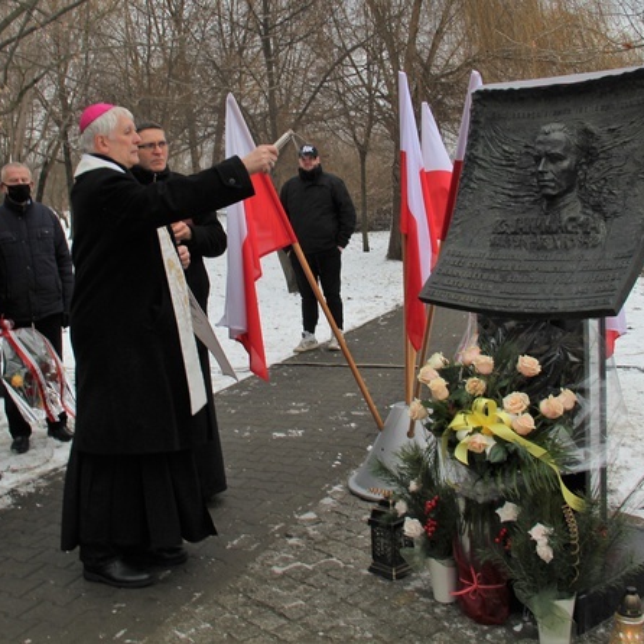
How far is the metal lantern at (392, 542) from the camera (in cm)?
385.9
